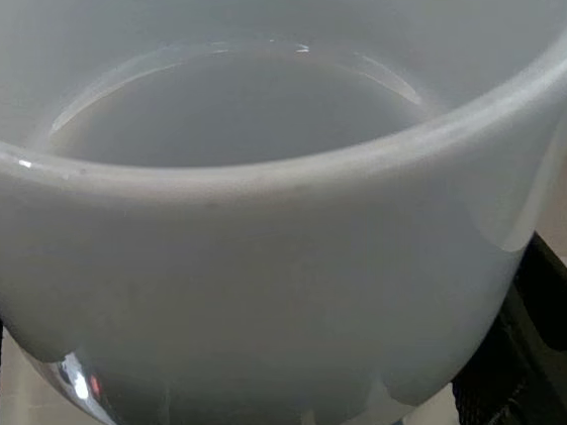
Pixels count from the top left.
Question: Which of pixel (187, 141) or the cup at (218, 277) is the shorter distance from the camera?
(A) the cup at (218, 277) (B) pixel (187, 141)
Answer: A

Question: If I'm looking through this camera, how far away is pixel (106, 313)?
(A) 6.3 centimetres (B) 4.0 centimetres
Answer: A

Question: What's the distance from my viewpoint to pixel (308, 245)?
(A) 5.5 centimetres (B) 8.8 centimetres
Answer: A

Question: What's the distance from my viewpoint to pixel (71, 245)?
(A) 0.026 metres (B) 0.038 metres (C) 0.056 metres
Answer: C

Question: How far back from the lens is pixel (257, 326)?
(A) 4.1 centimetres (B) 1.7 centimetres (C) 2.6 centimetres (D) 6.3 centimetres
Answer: D

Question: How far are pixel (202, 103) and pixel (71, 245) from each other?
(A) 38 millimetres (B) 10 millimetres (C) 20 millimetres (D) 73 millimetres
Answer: D

